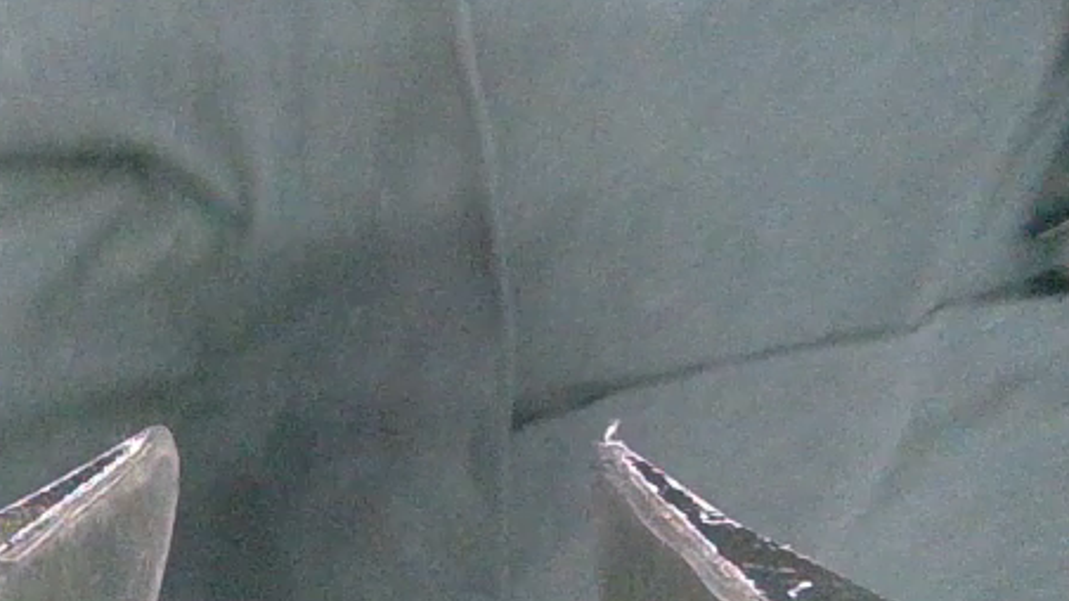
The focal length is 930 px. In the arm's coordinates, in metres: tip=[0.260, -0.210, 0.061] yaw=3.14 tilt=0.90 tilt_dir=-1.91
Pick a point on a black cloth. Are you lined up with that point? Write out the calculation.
Black cloth: at (389, 136)
Spot straight below the gripper: (302, 423)
Gap right in the picture ≈ 0.018 m
Gap up in the picture ≈ 0.060 m
Picture right, in the arm's axes = (cos(yaw), sin(yaw)) = (cos(3.14), sin(3.14)) = (-1.000, 0.002)
Picture up, in the arm's axes = (-sin(yaw), cos(yaw)) = (-0.002, -1.000)
Move = gap right × picture right + gap up × picture up = 0.018 × (-1.000, 0.002) + 0.060 × (-0.002, -1.000) = (-0.018, -0.060) m
Goal = tip + move = (0.260, -0.210) + (-0.018, -0.060) = (0.242, -0.270) m
Distance to move = √((-0.018)² + (-0.060)²) = 0.063 m
Lined up (within 0.02 m)? 0.063 ≥ 0.02, so no
